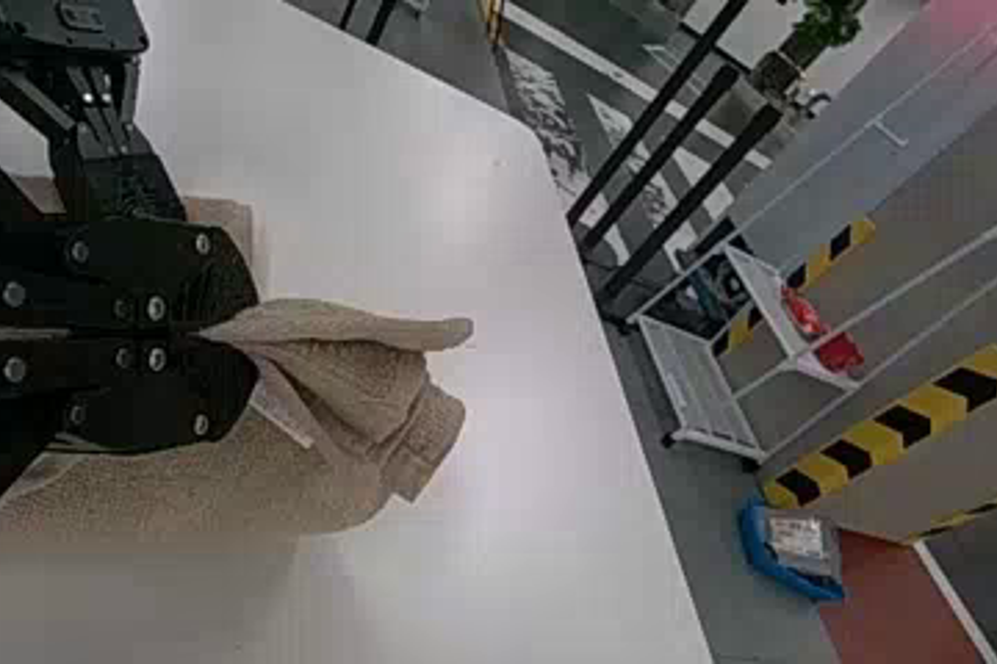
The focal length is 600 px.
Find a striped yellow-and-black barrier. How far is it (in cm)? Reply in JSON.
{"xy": [987, 377], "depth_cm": 160.4}
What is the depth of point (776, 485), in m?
2.035
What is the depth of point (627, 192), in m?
2.446
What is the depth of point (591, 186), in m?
2.233
